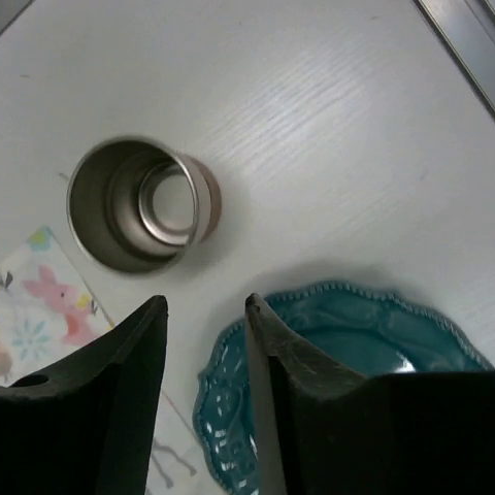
How far are the fingers' ends from the teal plate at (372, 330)? A rough figure will do.
17 centimeters
